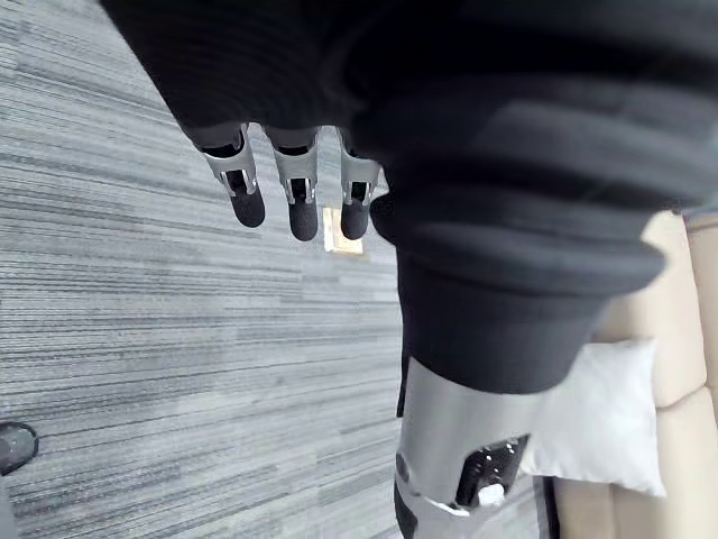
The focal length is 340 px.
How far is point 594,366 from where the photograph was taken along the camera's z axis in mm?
938

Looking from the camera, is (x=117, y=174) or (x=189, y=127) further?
(x=117, y=174)

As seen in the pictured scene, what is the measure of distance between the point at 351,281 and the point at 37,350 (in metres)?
0.522

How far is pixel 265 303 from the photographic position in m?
0.638

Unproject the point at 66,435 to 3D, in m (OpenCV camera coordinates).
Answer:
(-0.405, 0.208, 0.454)

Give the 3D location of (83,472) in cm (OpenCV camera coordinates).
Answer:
(-38.7, 26.1, 45.9)

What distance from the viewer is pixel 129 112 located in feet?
1.805

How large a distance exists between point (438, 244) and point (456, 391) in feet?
0.094

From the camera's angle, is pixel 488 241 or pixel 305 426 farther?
pixel 305 426

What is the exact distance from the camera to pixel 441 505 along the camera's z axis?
0.248ft

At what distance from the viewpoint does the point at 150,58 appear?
67mm

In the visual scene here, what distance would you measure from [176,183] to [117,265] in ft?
0.540

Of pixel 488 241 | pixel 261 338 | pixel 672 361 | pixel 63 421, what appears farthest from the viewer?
pixel 672 361

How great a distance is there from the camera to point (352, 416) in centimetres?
72.5

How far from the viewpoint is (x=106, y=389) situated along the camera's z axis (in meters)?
0.484

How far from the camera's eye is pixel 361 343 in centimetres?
76.5

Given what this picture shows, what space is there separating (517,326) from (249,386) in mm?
619

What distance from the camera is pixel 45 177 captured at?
47.9 cm

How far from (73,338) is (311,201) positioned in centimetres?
49.7

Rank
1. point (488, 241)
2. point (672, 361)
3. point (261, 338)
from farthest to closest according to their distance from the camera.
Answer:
point (672, 361) > point (261, 338) > point (488, 241)

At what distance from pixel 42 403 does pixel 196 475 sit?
0.772 feet

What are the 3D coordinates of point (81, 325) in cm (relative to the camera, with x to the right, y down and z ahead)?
(-40.3, 6.3, 47.7)

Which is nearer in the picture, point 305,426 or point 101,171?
point 101,171
